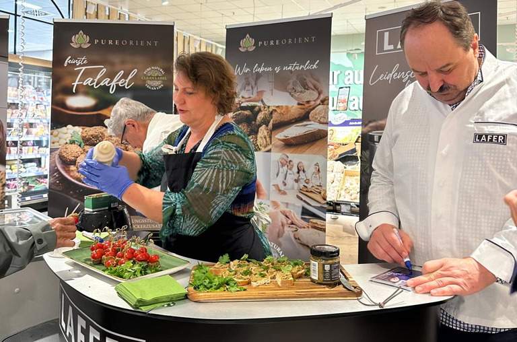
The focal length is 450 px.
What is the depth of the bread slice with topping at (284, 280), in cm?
170.8
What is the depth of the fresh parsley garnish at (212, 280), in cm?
170.1
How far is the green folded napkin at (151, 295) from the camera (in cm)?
163.8
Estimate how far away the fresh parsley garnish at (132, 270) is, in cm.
191.3
